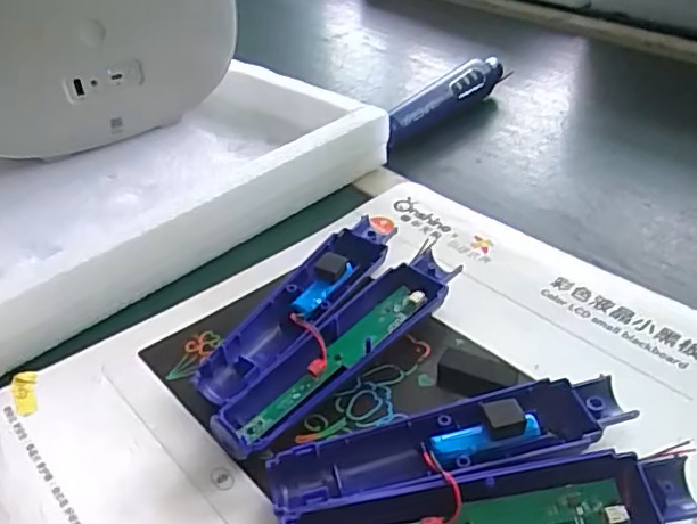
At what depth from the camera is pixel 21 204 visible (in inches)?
19.08

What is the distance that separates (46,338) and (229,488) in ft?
0.49

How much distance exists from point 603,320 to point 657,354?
3.6 cm

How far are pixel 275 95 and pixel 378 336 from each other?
0.31 m

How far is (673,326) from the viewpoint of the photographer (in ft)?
1.26

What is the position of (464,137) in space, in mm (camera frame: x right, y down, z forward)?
(112, -121, 641)

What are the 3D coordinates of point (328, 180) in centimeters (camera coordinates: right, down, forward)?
(-1.5, -6.3, 50.9)

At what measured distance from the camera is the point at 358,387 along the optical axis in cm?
35.3

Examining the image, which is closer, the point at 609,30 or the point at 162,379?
the point at 162,379

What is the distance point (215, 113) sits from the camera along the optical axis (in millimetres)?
589

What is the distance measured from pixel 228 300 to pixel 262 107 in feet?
0.78

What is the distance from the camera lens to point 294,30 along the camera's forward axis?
1.06m

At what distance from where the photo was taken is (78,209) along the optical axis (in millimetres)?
474

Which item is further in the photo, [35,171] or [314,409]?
[35,171]

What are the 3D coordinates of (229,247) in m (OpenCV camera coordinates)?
(-0.083, -0.010, 0.461)

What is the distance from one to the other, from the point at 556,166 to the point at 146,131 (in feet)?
1.19

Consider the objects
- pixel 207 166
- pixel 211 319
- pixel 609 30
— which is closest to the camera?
pixel 211 319

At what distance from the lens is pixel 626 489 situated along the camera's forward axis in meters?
0.28

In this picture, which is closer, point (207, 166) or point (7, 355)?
point (7, 355)

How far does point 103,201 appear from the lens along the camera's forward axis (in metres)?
0.48

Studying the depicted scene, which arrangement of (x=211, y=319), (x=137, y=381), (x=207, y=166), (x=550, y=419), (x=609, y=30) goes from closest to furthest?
1. (x=550, y=419)
2. (x=137, y=381)
3. (x=211, y=319)
4. (x=207, y=166)
5. (x=609, y=30)

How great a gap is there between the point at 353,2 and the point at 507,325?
35.03 inches

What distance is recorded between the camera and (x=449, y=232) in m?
0.47
